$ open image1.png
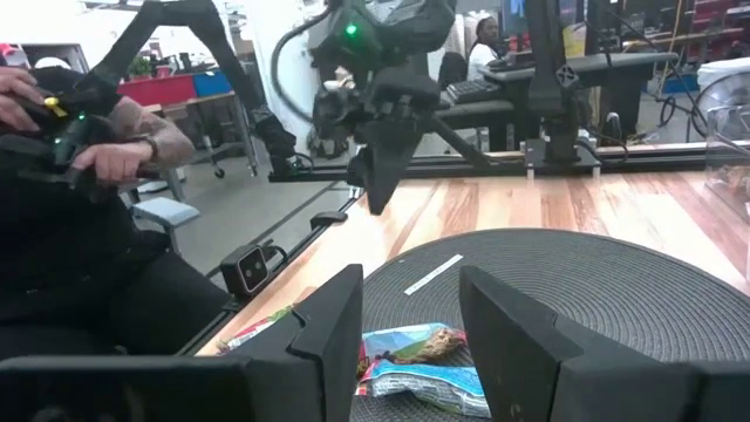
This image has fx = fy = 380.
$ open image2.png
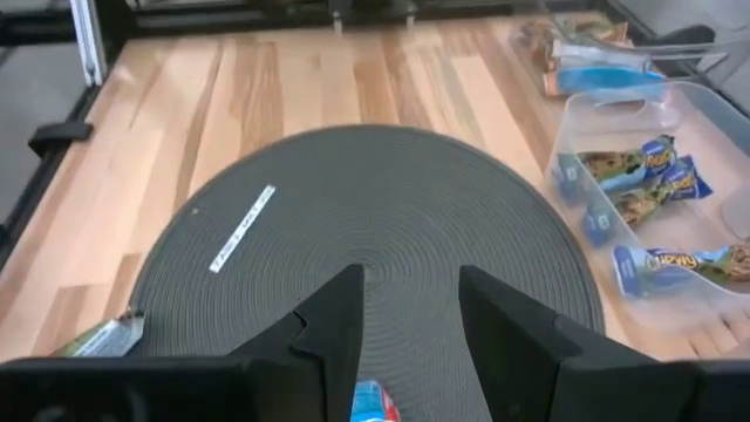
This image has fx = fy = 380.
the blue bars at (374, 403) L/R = Left.
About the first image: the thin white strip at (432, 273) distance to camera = 44.2cm.
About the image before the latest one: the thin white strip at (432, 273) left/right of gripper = Right.
